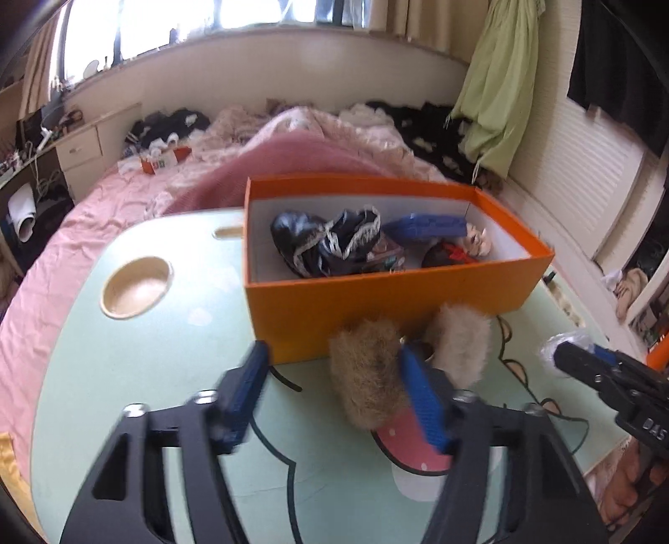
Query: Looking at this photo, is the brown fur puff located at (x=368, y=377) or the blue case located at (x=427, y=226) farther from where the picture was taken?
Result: blue case
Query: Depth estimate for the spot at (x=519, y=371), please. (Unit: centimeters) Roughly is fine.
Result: 16
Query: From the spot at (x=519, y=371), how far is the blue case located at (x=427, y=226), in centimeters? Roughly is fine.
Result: 14
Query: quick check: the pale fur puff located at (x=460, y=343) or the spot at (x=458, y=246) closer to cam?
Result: pale fur puff located at (x=460, y=343)
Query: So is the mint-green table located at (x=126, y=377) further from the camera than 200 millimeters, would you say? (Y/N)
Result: N.
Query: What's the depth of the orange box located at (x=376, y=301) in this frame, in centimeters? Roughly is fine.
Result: 12
